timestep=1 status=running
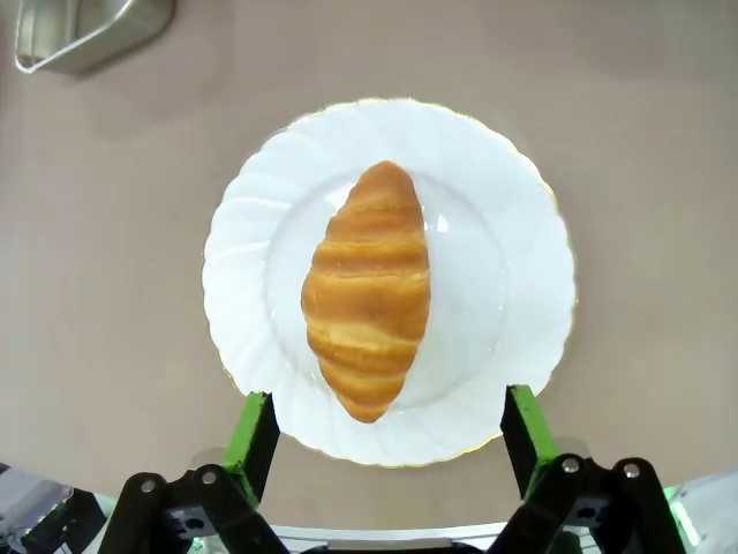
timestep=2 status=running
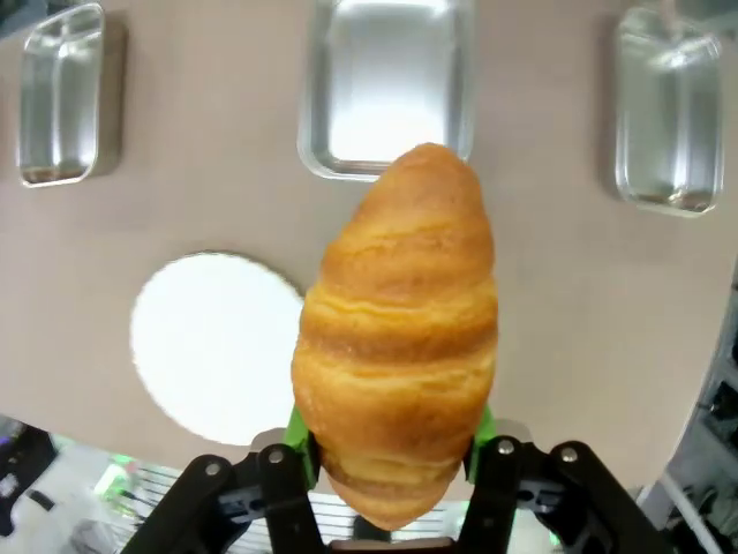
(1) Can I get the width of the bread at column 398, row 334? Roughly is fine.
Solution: 53 mm
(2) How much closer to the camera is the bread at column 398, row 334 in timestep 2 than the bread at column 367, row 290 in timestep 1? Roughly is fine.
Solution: 104 mm
